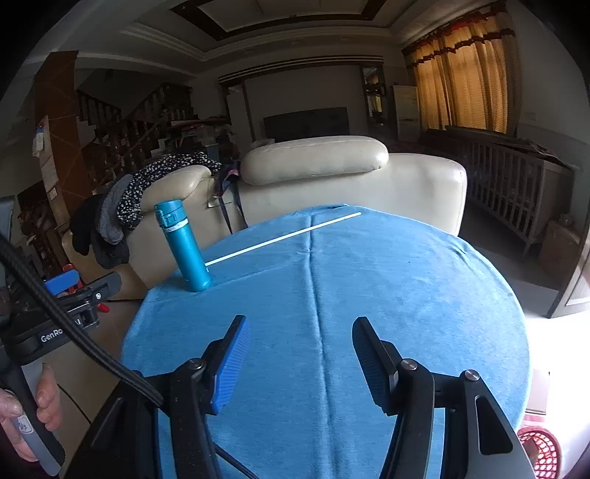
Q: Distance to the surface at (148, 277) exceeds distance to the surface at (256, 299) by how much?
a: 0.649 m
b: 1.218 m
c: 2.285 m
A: a
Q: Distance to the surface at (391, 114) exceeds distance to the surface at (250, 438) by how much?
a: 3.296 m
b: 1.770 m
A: a
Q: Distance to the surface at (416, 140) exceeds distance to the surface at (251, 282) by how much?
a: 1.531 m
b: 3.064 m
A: b
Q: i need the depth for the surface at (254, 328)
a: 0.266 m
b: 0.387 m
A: b
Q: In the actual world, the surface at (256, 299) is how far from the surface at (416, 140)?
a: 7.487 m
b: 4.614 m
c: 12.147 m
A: b
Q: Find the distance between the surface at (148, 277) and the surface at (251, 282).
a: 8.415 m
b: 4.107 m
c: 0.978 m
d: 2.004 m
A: c
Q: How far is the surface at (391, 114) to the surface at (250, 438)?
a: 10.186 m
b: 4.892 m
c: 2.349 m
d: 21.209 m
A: b
